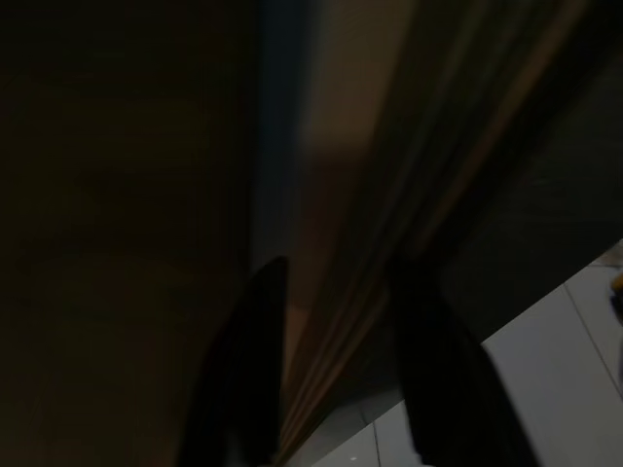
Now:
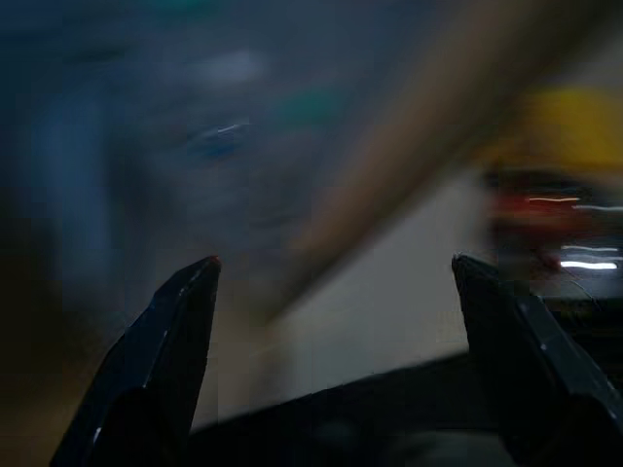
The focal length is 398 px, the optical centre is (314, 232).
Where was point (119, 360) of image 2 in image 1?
on the gripper
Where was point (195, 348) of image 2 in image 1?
on the gripper
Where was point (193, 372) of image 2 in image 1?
on the gripper
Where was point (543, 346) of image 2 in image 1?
on the gripper
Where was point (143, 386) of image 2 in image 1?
on the gripper
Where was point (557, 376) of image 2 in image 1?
on the gripper
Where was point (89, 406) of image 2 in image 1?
on the gripper
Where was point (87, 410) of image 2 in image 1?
on the gripper
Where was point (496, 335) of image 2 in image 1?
on the gripper
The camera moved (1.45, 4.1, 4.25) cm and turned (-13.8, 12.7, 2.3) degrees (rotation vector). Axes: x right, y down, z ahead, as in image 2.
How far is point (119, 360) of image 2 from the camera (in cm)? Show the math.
Same point in image 1: it moves with the camera, so can't triangulate
Depth ~ 6.8 cm
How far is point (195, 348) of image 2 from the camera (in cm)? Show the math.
Same point in image 1: it moves with the camera, so can't triangulate
Depth ~ 8.6 cm
